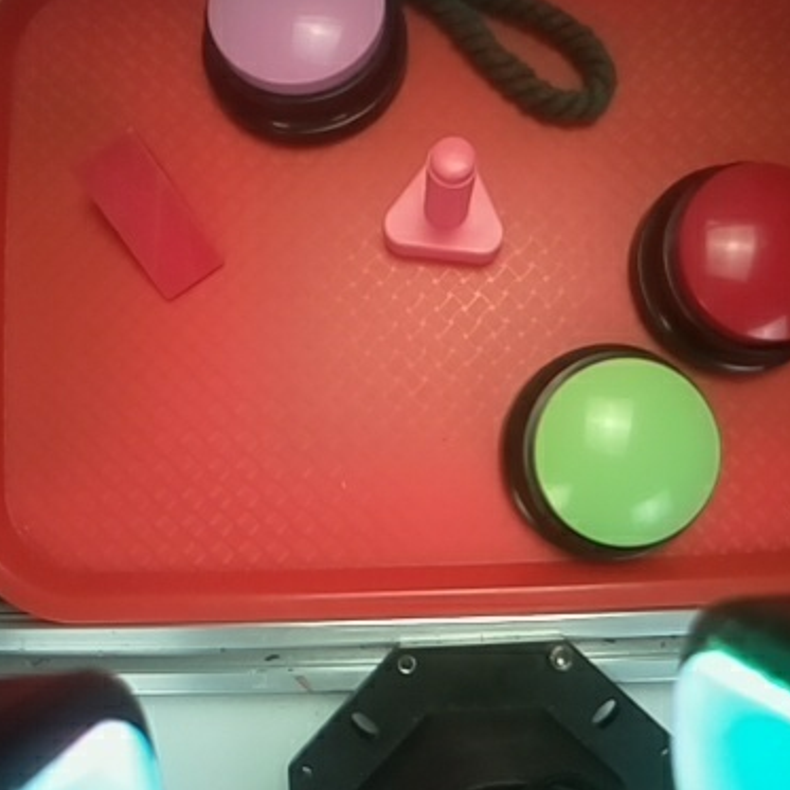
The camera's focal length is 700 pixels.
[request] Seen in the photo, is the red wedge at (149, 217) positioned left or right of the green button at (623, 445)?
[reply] left
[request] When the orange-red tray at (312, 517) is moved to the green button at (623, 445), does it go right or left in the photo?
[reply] right
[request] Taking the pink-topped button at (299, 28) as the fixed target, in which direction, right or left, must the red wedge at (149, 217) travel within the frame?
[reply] right
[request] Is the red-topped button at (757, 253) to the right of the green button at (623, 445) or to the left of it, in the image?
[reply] right
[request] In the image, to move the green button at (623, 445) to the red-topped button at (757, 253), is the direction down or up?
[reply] up
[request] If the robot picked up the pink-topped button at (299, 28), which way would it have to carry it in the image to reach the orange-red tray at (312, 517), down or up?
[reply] down
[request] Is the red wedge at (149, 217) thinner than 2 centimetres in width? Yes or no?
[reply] No.
